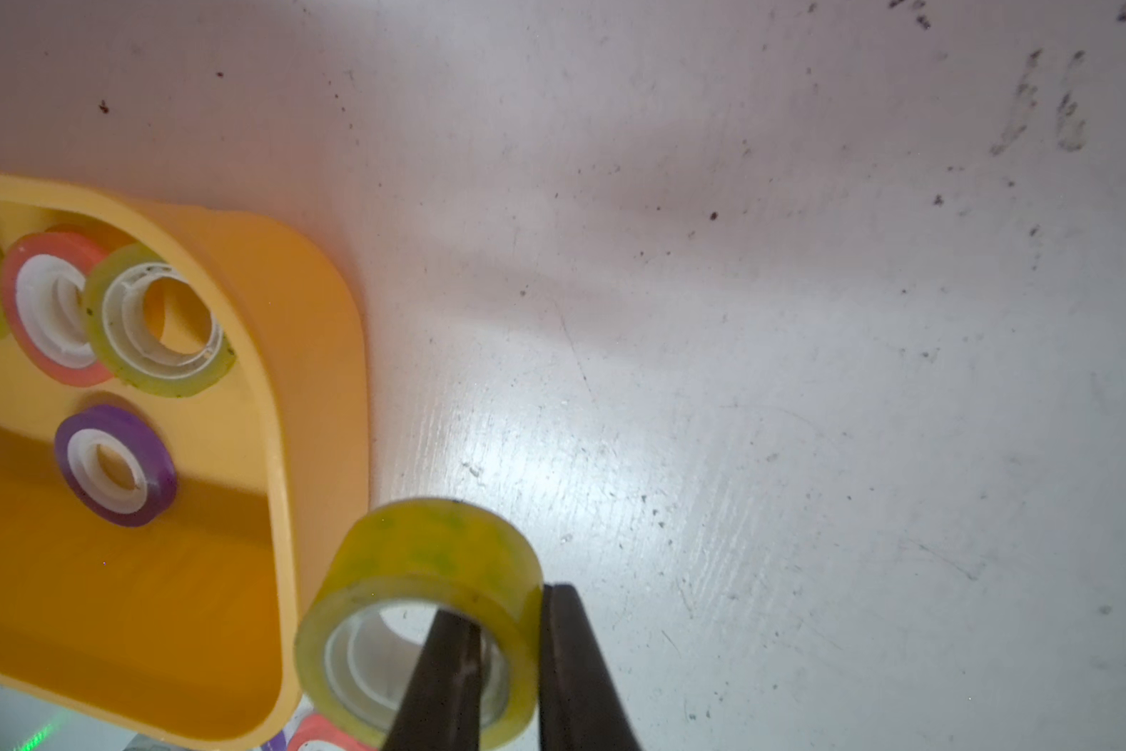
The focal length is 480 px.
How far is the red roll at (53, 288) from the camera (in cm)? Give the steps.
Real size ≈ 5.3 cm
Edge pixels: (52, 231), (56, 380)
Size in the image = √((56 - 52)² + (380 - 231)²) = 149 px
Distance = focal length × real size / size in the image = 480 × 5.3 / 149 = 17.1 cm
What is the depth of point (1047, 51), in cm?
11.4
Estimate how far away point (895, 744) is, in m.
0.18
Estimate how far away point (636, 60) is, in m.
0.13
